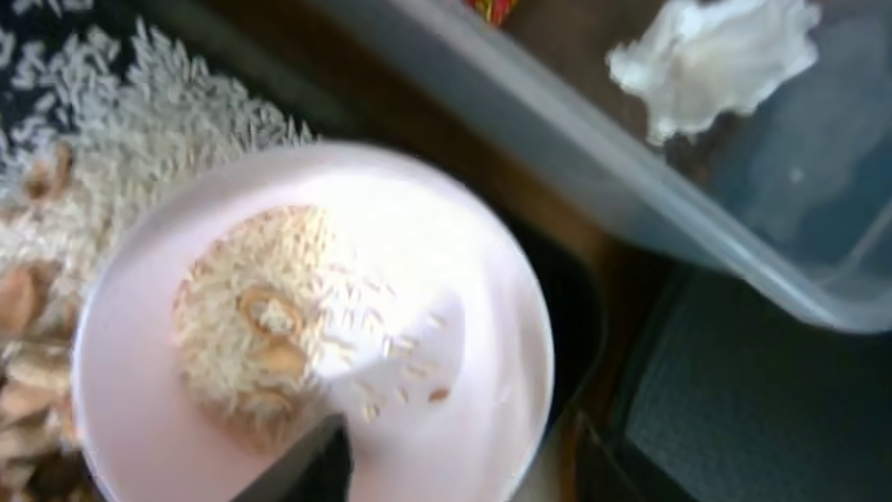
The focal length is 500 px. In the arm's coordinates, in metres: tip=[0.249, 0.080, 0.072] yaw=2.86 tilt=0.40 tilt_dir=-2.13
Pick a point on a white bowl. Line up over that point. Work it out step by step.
White bowl: at (433, 386)
Going straight down, the gripper lands at: (439, 353)
Error right in the picture ~ -0.002 m
Error up in the picture ~ -0.010 m
Picture right, in the arm's axes = (cos(yaw), sin(yaw)) = (cos(2.86), sin(2.86)) = (-0.961, 0.278)
Picture up, in the arm's axes = (-sin(yaw), cos(yaw)) = (-0.278, -0.961)
Move = error right * picture right + error up * picture up = -0.002 * (-0.961, 0.278) + (-0.010) * (-0.278, -0.961) = (0.005, 0.009) m
New position = tip + move = (0.249, 0.080) + (0.005, 0.009) = (0.254, 0.089) m
Distance to move = sqrt(0.005**2 + 0.009**2) = 0.010 m
Already lined up (within 0.02 m)? 0.010 < 0.02, so yes
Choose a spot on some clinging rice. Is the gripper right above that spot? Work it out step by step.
Clinging rice: at (258, 338)
Going straight down, the gripper lands at: (439, 353)
Error right in the picture ~ -0.057 m
Error up in the picture ~ 0.005 m
Picture right, in the arm's axes = (cos(yaw), sin(yaw)) = (cos(2.86), sin(2.86)) = (-0.961, 0.278)
Picture up, in the arm's axes = (-sin(yaw), cos(yaw)) = (-0.278, -0.961)
Move = error right * picture right + error up * picture up = -0.057 * (-0.961, 0.278) + 0.005 * (-0.278, -0.961) = (0.053, -0.021) m
New position = tip + move = (0.249, 0.080) + (0.053, -0.021) = (0.302, 0.059) m
Distance to move = sqrt(0.053**2 + (-0.021)**2) = 0.057 m
Lined up (within 0.02 m)? 0.057 >= 0.02, so no
